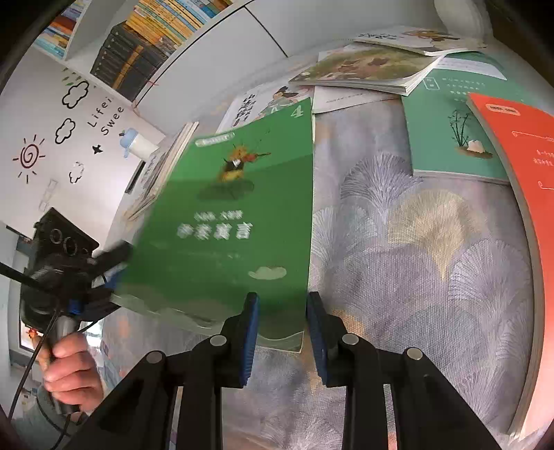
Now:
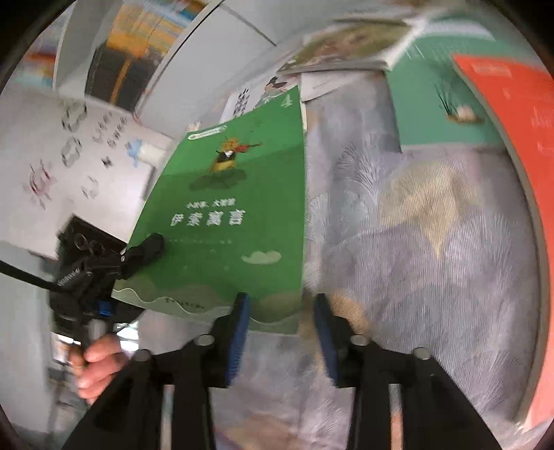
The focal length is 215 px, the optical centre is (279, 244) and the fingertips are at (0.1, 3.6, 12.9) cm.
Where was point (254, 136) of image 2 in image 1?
[262, 145]
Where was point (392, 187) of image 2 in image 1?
[401, 208]
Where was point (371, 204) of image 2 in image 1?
[380, 222]
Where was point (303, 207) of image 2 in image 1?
[310, 221]
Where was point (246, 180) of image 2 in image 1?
[254, 192]
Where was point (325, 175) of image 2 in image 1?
[333, 189]
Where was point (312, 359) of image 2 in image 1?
[304, 377]
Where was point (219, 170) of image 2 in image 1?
[227, 180]
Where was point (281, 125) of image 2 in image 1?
[290, 135]
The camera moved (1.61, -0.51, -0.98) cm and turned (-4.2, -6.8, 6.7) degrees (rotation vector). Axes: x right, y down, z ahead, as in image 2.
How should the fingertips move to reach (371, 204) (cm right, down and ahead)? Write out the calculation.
Same point in image 1: (380, 222)
Lens distortion: small
Without the rotation = (380, 222) rotated by (4.2, 6.8, -6.7) degrees = (410, 190)
Disparity in x = 410 - 371 = 39 px
Pixels from centre = 410 - 279 = 131 px
Depth = (focal length * move right - pixels from centre * move ahead) / disparity = (215 * 1.61 - 131 * (-0.98)) / 39 = (346.15 - (-128.38)) / 39 = 474.53 / 39 = 12.2 cm
Right of the camera ~ 5.6 cm
Down from the camera ~ -2.5 cm
From the fingertips = (right, down, depth) - fingertips = (5.6, -2.5, 12.2) - (0.1, 3.6, 12.9) = (5.5, -6.1, -0.7) cm
Between the fingers? no
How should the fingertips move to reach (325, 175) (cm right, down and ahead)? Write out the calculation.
Same point in image 1: (333, 189)
Lens distortion: small
Without the rotation = (333, 189) rotated by (4.2, 6.8, -6.7) degrees = (354, 162)
Disparity in x = 354 - 325 = 29 px
Pixels from centre = 354 - 279 = 75 px
Depth = (focal length * move right - pixels from centre * move ahead) / disparity = (215 * 1.61 - 75 * (-0.98)) / 29 = (346.15 - (-73.5)) / 29 = 419.65 / 29 = 14.5 cm
Right of the camera ~ 3.3 cm
Down from the camera ~ -4.9 cm
From the fingertips = (right, down, depth) - fingertips = (3.3, -4.9, 14.5) - (0.1, 3.6, 12.9) = (3.2, -8.5, 1.6) cm
Between the fingers? no
